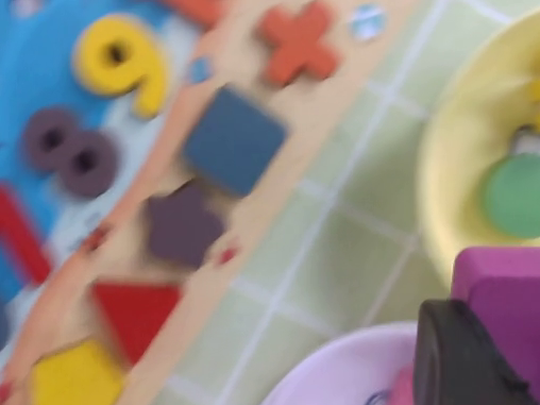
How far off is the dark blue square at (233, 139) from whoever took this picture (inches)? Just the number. 10.0
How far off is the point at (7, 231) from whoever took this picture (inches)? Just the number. 10.1
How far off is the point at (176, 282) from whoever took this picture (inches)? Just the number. 10.3
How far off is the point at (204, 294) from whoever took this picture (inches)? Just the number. 10.4
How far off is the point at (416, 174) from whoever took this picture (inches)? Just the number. 10.5
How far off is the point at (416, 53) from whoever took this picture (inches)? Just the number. 10.4
